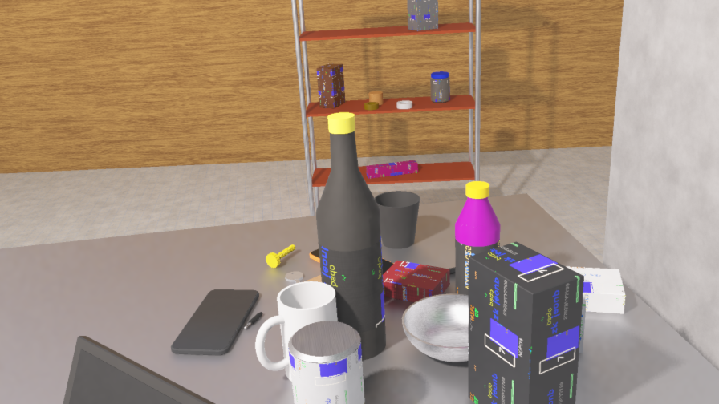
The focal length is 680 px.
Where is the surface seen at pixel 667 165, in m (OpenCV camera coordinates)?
(0.524, -0.062, 1.157)

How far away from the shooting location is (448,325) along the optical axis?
0.890 metres

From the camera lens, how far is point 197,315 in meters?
0.950

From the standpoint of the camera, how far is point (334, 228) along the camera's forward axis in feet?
2.552

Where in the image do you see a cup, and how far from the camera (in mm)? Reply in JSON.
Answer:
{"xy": [398, 218], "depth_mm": 1104}

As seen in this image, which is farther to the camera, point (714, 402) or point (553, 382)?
point (714, 402)

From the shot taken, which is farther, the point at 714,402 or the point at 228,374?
the point at 228,374

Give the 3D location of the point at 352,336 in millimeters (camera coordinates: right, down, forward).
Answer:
(-7, 137, 690)

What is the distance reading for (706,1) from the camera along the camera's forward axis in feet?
3.311

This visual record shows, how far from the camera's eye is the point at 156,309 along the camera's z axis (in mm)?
988

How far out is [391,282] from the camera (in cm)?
97.0

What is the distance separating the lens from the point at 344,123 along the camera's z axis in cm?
75.4

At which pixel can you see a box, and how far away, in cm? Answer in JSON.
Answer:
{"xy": [414, 281], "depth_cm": 96.7}

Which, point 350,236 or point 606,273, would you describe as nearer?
point 350,236

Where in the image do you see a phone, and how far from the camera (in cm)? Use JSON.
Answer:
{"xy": [216, 322], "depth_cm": 92.8}

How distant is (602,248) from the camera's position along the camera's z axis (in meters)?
2.623

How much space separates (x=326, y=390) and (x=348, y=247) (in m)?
0.177

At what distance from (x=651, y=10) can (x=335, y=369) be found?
86.8 cm

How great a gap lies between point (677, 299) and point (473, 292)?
636mm

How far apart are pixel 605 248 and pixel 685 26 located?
1.674 ft

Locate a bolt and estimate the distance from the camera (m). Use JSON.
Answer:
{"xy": [276, 258], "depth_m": 1.084}
